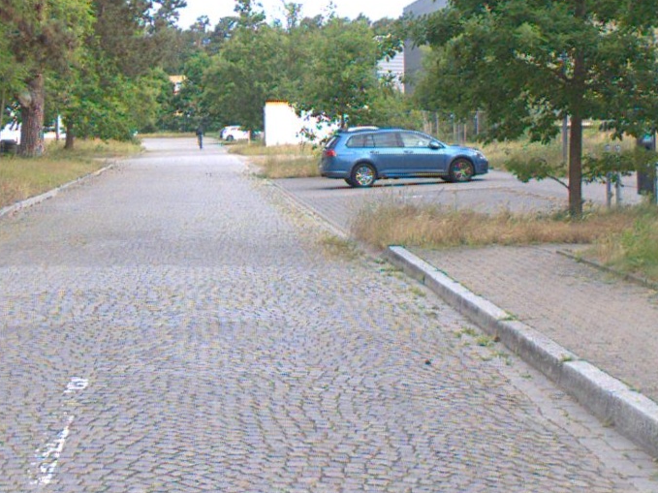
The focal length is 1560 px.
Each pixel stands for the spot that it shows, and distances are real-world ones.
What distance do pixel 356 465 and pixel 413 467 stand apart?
0.27 metres

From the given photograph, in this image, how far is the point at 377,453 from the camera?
7.69 meters

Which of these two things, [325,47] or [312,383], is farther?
[325,47]

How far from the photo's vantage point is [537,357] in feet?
36.6

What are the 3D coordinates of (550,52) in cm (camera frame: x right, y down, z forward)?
(271, -226, 1933)

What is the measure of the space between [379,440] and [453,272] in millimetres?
8015

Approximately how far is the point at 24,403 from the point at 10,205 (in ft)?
76.2

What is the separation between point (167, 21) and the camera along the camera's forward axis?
65316mm

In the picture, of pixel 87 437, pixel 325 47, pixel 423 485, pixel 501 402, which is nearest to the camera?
pixel 423 485

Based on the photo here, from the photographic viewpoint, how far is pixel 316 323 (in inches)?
510

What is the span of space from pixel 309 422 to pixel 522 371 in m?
2.64

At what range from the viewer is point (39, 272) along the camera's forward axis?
661 inches

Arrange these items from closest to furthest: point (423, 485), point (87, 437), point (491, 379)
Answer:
point (423, 485)
point (87, 437)
point (491, 379)

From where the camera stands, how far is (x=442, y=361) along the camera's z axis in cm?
1082

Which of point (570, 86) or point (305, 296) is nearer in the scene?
point (305, 296)

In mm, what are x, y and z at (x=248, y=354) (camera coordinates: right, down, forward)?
(-560, 701, 10842)

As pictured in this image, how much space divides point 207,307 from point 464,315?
7.27 ft

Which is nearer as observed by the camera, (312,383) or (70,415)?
(70,415)

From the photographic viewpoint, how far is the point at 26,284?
1571 cm

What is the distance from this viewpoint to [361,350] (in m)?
11.3

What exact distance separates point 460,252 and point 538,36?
2662 millimetres

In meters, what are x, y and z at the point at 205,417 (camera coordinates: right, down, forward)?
(-0.66, 0.87, 8.43)

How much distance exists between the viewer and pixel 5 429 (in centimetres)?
816
